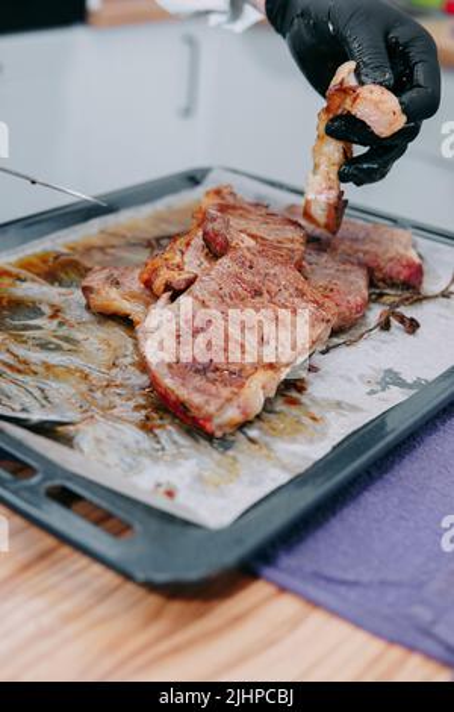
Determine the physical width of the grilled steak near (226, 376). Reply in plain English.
To fit around the grilled steak near (226, 376), the fingers should spread 140 mm.
